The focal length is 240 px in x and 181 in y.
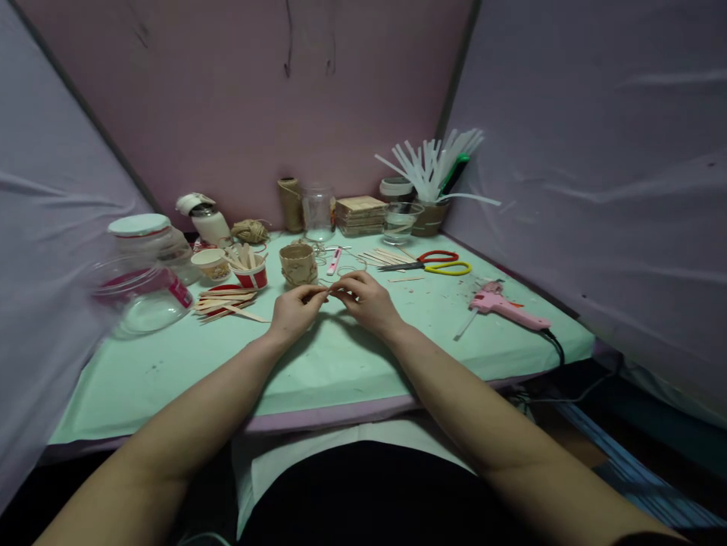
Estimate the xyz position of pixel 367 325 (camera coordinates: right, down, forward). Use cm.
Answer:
(0.4, 9.9, 34.8)

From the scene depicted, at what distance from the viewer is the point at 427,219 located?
26.37 inches

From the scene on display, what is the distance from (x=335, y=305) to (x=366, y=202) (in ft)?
1.302

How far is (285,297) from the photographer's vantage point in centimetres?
34.2

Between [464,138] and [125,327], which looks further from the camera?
[464,138]

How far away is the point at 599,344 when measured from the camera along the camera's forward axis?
18.43 inches

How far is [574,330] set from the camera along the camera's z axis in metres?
0.446

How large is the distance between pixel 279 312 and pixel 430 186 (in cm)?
54.3

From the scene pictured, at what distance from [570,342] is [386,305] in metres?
0.299

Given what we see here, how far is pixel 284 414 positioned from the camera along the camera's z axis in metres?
0.288

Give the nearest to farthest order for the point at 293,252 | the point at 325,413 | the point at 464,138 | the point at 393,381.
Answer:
the point at 325,413, the point at 393,381, the point at 293,252, the point at 464,138

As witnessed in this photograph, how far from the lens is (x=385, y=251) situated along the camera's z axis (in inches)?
24.73

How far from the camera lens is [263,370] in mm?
285

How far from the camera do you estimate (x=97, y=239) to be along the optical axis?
33.0cm

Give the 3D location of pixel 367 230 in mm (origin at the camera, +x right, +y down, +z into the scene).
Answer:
(7, -161, 701)

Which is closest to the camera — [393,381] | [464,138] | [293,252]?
[393,381]

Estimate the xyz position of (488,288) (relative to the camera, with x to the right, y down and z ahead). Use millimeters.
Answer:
(223, 38, 500)

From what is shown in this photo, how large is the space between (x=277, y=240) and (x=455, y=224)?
1.566 feet

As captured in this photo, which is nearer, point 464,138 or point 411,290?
point 411,290

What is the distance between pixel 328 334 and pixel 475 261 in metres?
0.404

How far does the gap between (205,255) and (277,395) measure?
369mm

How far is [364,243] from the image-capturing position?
2.170ft

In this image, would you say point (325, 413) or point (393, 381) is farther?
point (393, 381)
